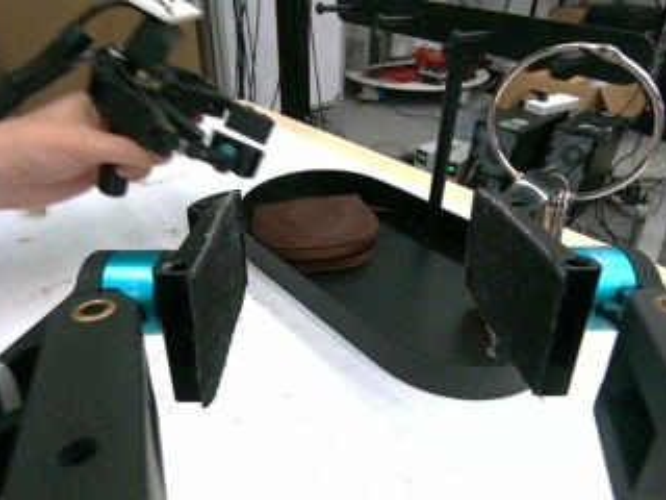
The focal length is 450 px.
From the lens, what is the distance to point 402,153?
230.5cm

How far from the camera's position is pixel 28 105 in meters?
1.718

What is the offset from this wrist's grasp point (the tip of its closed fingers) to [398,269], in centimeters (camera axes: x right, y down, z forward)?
(4.9, 1.0, 26.6)

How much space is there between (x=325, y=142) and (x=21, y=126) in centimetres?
40.9

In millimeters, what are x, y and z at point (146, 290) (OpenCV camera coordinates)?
(-34, 7, 81)

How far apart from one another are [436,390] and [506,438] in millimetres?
45

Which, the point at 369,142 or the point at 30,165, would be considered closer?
the point at 30,165

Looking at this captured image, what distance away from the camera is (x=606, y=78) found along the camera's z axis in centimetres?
24.8

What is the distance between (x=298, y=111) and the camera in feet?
4.966

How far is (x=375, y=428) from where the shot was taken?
0.257 metres

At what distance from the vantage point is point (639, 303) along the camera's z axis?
68 millimetres

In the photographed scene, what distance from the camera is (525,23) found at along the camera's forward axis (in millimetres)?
269

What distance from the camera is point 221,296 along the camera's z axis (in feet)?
0.299

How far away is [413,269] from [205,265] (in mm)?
311

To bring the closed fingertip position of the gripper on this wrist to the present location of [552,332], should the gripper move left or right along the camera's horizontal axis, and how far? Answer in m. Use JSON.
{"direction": "right", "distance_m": 0.032}

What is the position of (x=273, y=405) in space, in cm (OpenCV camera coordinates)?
(-3.6, 9.3, 26.9)

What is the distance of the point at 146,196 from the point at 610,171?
187.6 cm

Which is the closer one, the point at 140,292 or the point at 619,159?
the point at 140,292

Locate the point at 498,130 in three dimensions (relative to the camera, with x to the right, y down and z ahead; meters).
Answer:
(0.563, -0.409, 1.556)

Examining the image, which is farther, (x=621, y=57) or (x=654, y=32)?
(x=654, y=32)

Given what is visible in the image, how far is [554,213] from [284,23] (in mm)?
1294

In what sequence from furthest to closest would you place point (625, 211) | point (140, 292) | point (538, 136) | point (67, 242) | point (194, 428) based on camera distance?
point (625, 211) → point (538, 136) → point (67, 242) → point (194, 428) → point (140, 292)

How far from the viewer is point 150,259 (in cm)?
8.4

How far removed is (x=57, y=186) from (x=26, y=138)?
46 millimetres

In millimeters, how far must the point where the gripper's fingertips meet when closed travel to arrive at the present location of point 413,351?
170

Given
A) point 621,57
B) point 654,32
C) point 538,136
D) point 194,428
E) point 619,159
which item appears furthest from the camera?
point 654,32

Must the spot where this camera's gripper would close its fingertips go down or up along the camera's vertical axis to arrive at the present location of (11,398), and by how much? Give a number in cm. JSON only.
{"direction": "down", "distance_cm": 1.6}
